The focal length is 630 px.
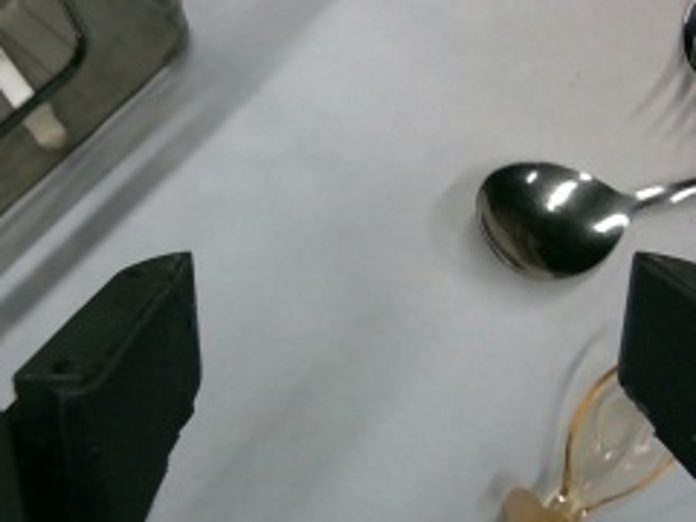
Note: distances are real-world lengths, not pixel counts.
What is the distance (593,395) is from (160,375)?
0.433 feet

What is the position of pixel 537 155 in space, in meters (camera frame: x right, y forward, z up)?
(0.059, 0.193, 0.033)

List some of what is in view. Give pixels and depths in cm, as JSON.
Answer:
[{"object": "plastic utensil", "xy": [578, 494], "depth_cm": 16.8}, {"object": "spoon bowl", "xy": [549, 218], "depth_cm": 17.3}]

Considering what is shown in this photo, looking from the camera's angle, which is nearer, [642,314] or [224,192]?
[642,314]

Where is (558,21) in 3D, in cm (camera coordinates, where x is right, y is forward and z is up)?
(7.0, 20.6, 8.0)

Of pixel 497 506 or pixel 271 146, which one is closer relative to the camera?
pixel 497 506

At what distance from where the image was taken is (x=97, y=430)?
0.227ft

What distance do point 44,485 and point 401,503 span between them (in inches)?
4.46

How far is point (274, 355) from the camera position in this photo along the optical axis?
0.173 meters

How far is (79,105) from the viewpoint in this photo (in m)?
0.166

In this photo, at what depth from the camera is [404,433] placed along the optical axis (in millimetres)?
170

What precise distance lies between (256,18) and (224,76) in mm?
23

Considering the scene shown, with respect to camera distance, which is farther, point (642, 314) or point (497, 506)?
point (497, 506)

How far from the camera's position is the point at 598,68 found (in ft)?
0.664

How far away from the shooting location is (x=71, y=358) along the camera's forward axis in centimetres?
7.3

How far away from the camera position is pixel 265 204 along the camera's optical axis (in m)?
0.183

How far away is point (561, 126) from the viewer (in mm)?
196
